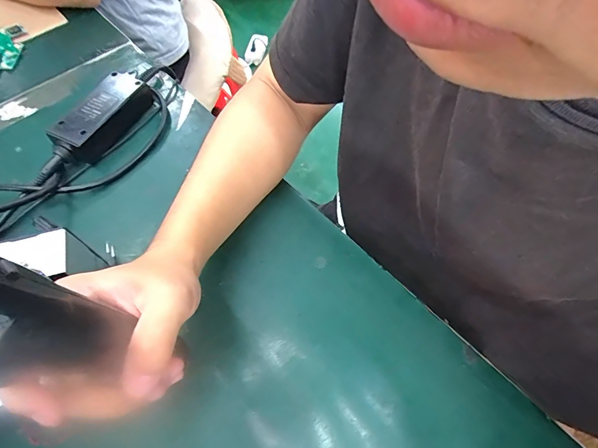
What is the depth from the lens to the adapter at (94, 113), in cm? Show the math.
Edges: (66, 159), (147, 84)
Actual span across the view ≈ 12.7 cm
Apparent span = √((147 - 66)² + (159 - 84)²) = 110 px
Focal length ≈ 350 px
Distance = focal length × actual span / apparent span = 350 × 12.7 / 110 = 40.4 cm
